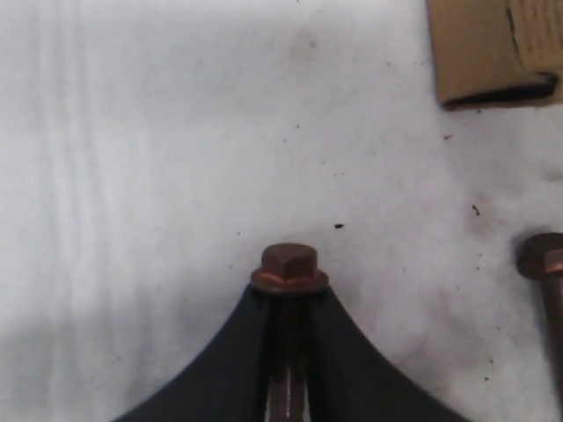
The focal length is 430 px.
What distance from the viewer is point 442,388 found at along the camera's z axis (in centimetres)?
13.1

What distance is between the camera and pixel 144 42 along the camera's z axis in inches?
4.24

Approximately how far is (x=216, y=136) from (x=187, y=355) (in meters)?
0.058

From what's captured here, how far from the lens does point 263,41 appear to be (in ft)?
0.372

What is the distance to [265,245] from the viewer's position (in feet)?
0.386

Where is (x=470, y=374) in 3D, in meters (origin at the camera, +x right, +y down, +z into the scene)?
(0.057, 0.056, 0.133)

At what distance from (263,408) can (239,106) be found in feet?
0.239

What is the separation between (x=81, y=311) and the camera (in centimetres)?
10.9

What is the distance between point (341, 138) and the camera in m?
0.120

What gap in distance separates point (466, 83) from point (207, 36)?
7.0cm

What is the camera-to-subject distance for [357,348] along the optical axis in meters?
0.083

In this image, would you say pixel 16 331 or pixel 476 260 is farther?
pixel 476 260

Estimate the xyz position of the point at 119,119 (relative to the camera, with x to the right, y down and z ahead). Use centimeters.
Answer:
(-4.0, -1.8, 10.8)

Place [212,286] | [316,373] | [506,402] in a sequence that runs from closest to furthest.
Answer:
[316,373], [212,286], [506,402]

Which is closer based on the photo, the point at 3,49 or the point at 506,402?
the point at 3,49

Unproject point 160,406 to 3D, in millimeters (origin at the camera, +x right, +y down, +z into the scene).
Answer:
(-18, 31, 64)

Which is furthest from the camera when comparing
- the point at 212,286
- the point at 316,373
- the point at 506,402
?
the point at 506,402

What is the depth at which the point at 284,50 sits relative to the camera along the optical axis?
0.115 metres

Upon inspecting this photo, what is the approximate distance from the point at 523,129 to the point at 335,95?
5.9 cm

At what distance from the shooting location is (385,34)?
0.120m

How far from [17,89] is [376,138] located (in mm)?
91

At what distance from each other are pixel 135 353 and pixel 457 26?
0.121 meters

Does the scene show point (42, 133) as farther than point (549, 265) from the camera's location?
No
